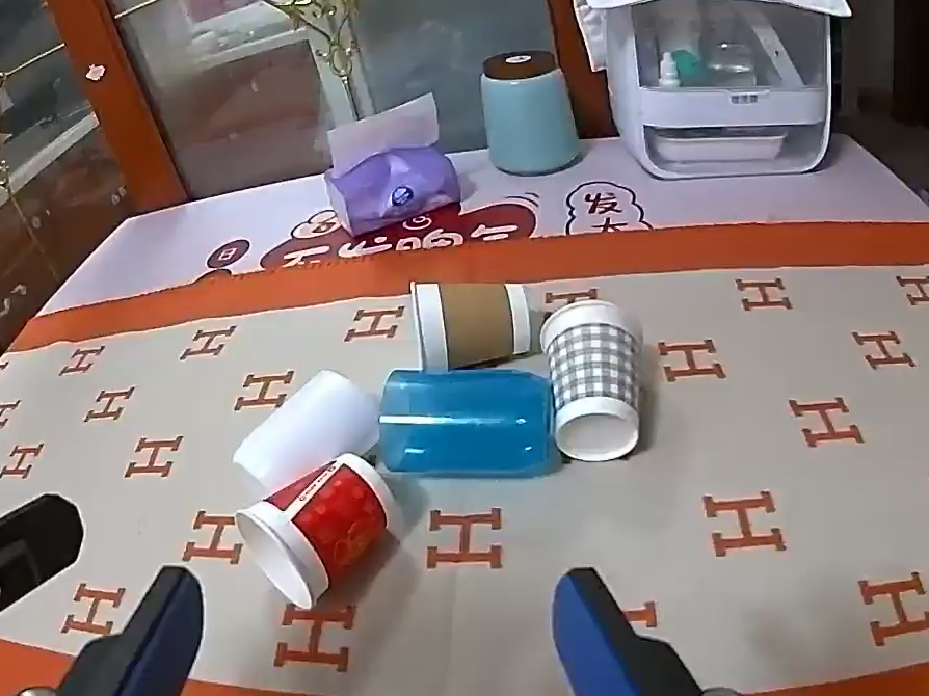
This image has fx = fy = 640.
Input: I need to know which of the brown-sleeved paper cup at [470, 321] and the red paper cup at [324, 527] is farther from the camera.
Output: The brown-sleeved paper cup
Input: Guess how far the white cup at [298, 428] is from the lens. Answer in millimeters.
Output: 413mm
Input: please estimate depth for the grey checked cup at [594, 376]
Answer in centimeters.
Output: 37.0cm
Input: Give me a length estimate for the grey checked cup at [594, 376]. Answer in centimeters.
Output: 10.5cm
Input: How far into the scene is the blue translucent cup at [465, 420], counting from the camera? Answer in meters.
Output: 0.385m
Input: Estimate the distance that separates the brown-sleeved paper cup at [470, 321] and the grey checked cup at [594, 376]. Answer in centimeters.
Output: 11.4cm
